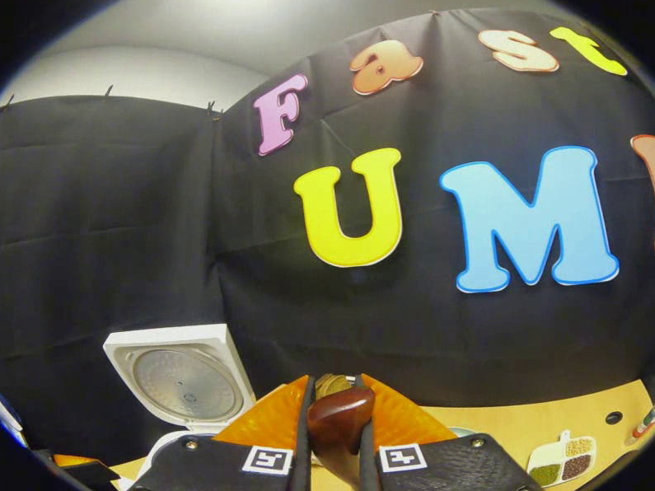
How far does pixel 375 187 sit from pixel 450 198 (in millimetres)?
182

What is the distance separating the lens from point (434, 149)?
0.521 m

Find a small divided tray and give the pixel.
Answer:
[562,457]

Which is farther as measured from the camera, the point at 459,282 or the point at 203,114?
the point at 203,114

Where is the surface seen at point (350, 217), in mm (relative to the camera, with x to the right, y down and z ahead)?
(57, -79, 656)

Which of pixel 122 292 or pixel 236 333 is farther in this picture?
pixel 236 333

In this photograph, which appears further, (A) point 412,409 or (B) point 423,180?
(B) point 423,180

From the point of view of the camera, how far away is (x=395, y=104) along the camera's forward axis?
565mm

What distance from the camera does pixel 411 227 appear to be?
56.6cm

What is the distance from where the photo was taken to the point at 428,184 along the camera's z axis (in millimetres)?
537

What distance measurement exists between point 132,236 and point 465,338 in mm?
1080

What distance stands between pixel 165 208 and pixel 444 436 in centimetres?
108.1

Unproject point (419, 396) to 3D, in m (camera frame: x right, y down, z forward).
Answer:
(0.243, 0.444, 0.553)

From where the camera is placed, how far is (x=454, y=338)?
0.506 meters

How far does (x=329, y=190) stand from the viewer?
0.678 m

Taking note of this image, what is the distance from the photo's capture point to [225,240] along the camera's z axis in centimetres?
97.5

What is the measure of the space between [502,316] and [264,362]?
2.697 feet

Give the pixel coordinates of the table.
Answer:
[535, 424]

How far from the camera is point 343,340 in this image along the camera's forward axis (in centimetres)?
68.1

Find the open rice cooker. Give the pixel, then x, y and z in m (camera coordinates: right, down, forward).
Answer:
(178, 381), at (-0.237, 0.234, 0.312)
